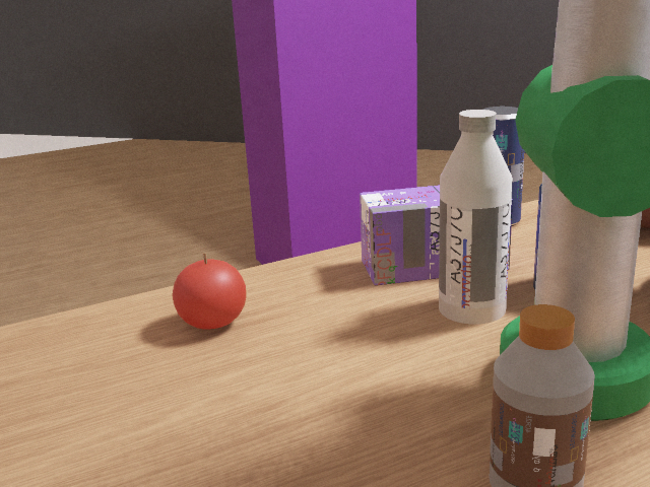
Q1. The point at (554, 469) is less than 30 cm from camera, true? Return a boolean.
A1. False

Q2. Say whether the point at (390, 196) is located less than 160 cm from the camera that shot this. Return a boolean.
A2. True

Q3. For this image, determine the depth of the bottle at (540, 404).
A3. 40.0 cm

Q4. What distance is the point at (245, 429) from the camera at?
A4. 52.0 cm

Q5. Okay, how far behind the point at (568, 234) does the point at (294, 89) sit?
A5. 191.4 cm

